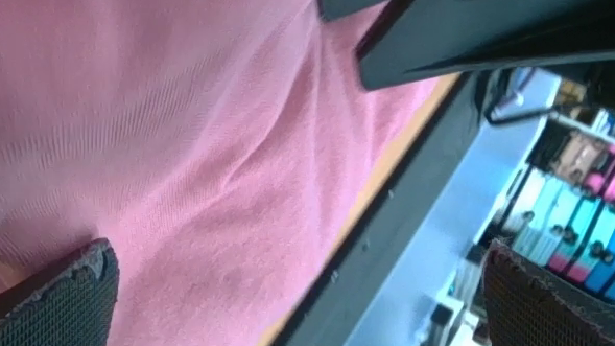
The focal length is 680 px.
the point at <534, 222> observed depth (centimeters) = 415
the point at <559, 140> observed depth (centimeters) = 442
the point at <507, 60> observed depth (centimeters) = 19
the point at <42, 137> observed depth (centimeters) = 13
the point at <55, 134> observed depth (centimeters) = 14
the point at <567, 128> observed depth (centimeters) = 444
